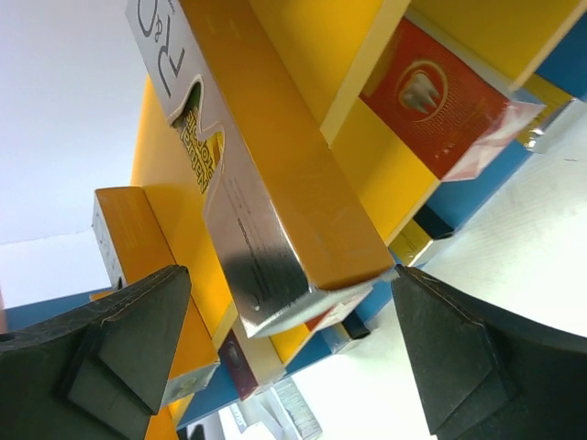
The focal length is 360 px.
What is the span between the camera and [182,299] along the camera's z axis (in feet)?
0.461

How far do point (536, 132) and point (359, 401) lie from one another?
1.431 feet

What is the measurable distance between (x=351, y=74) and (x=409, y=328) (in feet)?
0.315

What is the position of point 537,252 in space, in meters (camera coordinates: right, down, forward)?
(0.228, 0.031, 0.331)

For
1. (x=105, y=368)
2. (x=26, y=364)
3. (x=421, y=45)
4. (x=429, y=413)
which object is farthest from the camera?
(x=421, y=45)

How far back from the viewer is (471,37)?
0.217m

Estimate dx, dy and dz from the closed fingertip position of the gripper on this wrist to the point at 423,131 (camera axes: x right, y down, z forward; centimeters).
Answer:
(8.0, -7.0, 6.3)

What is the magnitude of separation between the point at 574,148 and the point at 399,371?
0.327m

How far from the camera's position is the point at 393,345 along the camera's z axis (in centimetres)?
47.4

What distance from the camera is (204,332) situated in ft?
0.848

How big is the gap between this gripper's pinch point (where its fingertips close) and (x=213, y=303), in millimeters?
118

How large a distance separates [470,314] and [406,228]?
0.302 metres

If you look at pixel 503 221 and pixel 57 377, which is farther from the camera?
pixel 503 221

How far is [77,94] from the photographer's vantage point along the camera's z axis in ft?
1.580

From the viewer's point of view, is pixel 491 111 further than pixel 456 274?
No

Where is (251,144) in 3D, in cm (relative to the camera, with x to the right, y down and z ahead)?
(-1.4, -2.6, 12.6)

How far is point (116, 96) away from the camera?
512mm

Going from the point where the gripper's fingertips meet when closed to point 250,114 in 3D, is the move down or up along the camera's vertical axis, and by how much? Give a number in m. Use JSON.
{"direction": "up", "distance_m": 0.057}

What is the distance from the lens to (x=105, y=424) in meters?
0.085

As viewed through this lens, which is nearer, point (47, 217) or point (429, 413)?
point (429, 413)

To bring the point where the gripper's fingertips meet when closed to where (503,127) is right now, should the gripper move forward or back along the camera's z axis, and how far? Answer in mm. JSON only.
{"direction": "forward", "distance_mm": 35}

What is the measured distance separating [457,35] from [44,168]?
25.89 inches

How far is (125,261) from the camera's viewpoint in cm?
27.7

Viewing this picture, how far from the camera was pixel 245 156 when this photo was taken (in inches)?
4.93

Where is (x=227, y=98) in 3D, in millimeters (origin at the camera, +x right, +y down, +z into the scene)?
(-24, -44, 132)

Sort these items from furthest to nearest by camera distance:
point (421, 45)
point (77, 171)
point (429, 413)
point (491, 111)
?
point (77, 171) → point (421, 45) → point (491, 111) → point (429, 413)

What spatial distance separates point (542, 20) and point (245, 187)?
0.625ft
